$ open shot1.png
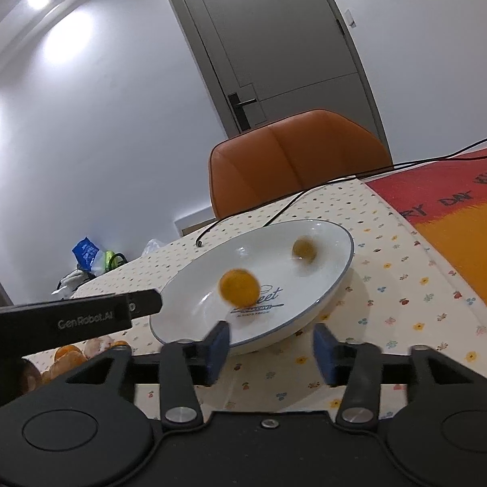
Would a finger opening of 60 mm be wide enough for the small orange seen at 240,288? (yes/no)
Yes.
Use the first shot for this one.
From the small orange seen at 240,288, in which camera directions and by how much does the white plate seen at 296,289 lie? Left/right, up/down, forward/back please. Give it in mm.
53 mm right, 3 mm down and 10 mm forward.
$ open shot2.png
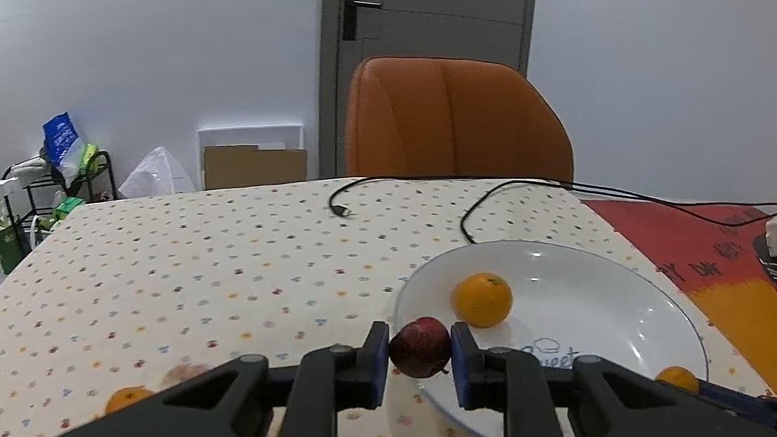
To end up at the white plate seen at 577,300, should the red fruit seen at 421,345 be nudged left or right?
Right.
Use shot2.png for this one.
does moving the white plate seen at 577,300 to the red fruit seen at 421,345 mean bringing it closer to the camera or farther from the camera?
Closer.
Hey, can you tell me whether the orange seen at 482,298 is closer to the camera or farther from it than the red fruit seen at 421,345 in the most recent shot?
Farther.
